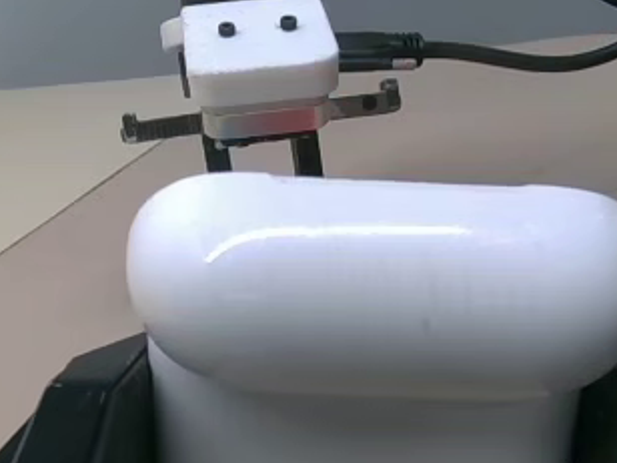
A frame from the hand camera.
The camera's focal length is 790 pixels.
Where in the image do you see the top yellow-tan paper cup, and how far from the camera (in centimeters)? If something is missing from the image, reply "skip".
skip
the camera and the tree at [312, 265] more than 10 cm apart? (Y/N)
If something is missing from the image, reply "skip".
skip
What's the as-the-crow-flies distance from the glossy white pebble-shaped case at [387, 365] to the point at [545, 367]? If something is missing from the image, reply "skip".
1.4 cm.
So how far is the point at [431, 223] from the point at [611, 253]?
1.6 cm.
